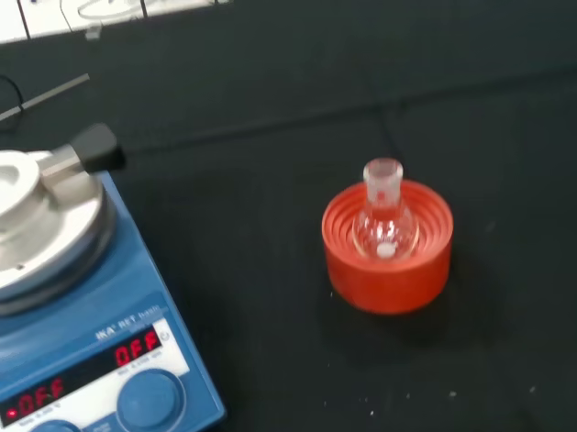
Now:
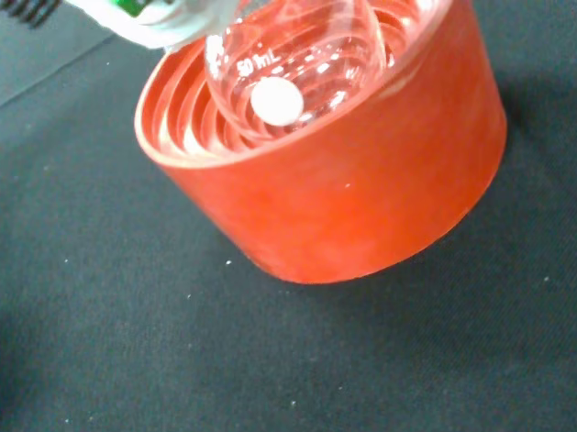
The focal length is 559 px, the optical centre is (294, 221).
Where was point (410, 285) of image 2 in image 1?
[409, 322]
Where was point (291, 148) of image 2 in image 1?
[397, 274]
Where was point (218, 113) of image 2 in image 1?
[348, 237]
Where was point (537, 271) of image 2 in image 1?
[451, 327]
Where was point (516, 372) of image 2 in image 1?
[441, 356]
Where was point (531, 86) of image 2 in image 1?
[460, 259]
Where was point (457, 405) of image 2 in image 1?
[422, 362]
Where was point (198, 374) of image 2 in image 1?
[324, 336]
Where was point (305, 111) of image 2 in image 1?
[392, 255]
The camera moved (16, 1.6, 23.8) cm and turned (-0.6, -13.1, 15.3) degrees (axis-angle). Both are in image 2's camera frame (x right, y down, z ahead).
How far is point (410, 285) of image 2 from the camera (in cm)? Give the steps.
In image 1: (409, 322)
Lens distortion: small
Without the rotation = (409, 322) rotated by (0.6, 13.1, -15.3) degrees = (574, 270)
Parallax in x = 574 − 410 = 164 px
Pixels from centre = 574 − 294 = 280 px
Depth = (focal length × move right − pixels from centre × move ahead) ÷ parallax = (559 × 16 − 280 × 23.8) ÷ 164 = (8944 − 6664) ÷ 164 = 2280 ÷ 164 = 13.9 cm
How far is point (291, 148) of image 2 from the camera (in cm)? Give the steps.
In image 1: (397, 274)
Lens distortion: small
Without the rotation = (397, 274) rotated by (0.6, 13.1, -15.3) degrees = (547, 223)
Parallax in x = 547 − 291 = 256 px
Pixels from centre = 547 − 294 = 253 px
Depth = (focal length × move right − pixels from centre × move ahead) ÷ parallax = (559 × 16 − 253 × 23.8) ÷ 256 = (8944 − 6021.4) ÷ 256 = 2922.6 ÷ 256 = 11.4 cm
